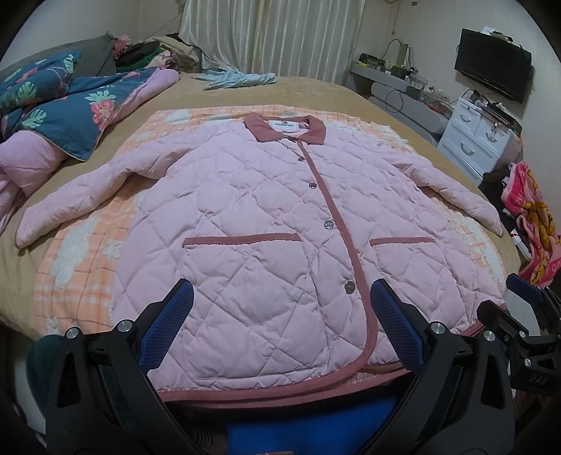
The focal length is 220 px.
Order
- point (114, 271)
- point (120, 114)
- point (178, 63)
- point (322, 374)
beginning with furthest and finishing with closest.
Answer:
point (178, 63), point (120, 114), point (114, 271), point (322, 374)

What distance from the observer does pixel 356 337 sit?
0.203m

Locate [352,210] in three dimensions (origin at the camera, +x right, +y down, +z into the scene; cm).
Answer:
(11.7, -2.1, 33.6)

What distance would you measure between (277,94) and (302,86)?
1.316ft

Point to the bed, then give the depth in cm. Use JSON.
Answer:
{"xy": [326, 95], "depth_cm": 111.2}

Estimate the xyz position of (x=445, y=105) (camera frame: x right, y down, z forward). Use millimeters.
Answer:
(1380, -981, 1191)

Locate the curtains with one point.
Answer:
(281, 35)

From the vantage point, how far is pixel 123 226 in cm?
27.6

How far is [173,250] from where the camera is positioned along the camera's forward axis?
0.233 m

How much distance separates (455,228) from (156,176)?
652 millimetres

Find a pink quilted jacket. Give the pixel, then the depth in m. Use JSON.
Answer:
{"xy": [267, 224], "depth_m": 0.284}

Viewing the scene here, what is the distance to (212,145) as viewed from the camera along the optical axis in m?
0.443

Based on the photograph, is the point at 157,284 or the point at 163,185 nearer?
the point at 157,284

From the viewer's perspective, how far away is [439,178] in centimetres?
44.7

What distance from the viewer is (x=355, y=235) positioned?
0.965 ft

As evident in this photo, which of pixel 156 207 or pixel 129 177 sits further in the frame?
pixel 129 177

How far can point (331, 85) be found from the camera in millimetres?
1413

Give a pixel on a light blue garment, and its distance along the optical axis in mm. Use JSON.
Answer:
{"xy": [238, 77], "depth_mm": 1070}

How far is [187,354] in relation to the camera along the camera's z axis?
0.571 feet

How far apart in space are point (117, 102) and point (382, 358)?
101.6 cm

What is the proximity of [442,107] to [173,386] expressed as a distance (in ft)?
7.053

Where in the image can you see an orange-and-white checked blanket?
(74,266)
